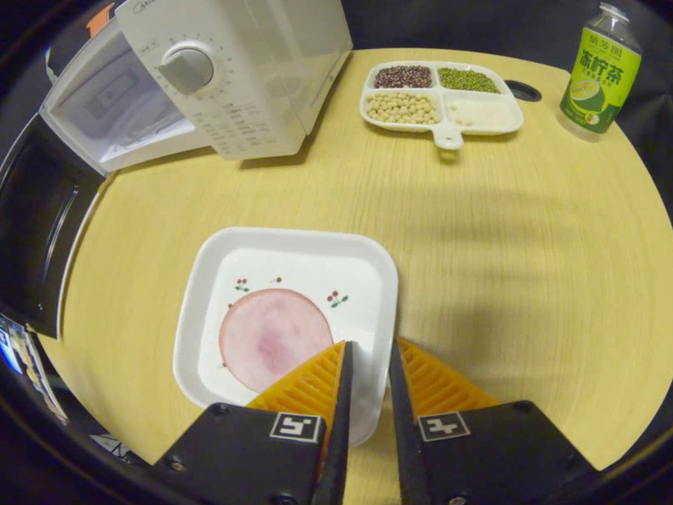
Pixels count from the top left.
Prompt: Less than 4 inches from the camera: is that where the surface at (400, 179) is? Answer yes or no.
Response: No

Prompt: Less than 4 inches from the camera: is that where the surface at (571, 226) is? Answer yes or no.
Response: No

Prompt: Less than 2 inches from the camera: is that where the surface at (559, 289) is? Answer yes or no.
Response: No

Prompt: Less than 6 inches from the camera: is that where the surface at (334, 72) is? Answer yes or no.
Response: No

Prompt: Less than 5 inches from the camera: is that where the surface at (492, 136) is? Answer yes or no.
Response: No

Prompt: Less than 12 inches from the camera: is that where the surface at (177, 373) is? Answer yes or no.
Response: Yes

